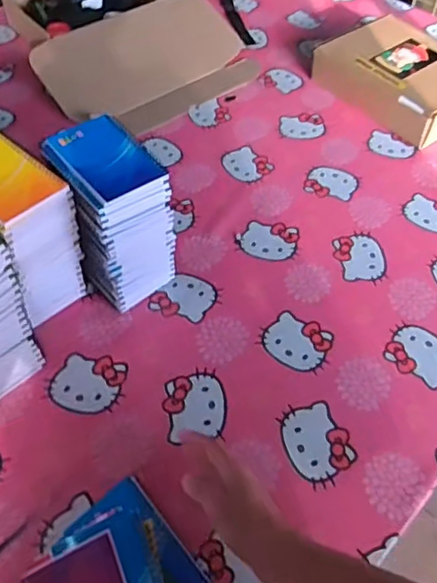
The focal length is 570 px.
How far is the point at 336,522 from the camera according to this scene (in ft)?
2.017

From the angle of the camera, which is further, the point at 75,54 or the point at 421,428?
the point at 75,54

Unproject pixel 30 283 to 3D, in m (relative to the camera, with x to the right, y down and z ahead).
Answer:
(-0.217, -0.013, 0.664)

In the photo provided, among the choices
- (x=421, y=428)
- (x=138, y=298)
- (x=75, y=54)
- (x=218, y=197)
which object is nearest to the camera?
(x=421, y=428)

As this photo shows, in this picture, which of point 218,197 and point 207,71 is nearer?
point 218,197

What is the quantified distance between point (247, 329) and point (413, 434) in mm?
228

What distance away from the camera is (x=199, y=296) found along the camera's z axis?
772 millimetres

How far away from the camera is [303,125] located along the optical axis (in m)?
0.989

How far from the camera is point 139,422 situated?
2.191 ft

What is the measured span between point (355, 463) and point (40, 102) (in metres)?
0.804

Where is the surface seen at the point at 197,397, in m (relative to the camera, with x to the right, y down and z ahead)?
(-0.024, 0.120, 0.691)

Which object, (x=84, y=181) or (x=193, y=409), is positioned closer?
(x=84, y=181)

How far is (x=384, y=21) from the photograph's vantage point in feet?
3.523

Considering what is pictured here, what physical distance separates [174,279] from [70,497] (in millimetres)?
293

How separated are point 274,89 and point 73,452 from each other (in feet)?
2.440

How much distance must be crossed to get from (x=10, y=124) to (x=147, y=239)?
0.489 m

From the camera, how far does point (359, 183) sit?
907mm

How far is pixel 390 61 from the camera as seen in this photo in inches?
39.01

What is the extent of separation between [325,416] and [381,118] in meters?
0.578

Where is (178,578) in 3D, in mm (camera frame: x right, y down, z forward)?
(-37, 263, 574)

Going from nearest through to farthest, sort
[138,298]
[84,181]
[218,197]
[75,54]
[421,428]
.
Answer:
1. [84,181]
2. [421,428]
3. [138,298]
4. [218,197]
5. [75,54]

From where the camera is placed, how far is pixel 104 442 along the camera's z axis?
654 mm

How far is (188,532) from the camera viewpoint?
1.987 feet
